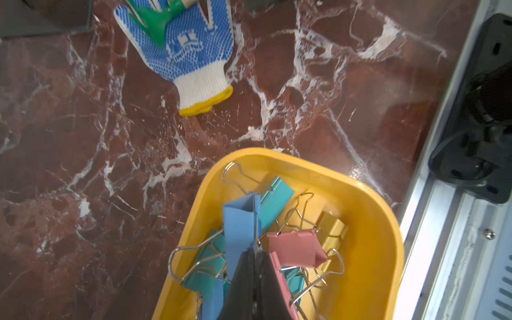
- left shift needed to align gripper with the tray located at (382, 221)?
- No.
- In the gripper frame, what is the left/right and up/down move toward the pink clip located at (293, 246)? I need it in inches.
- Right: 1.3 in / down: 1.6 in.
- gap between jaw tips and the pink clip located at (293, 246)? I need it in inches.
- 2.6 in.
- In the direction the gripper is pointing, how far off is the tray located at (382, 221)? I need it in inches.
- 1.8 in.
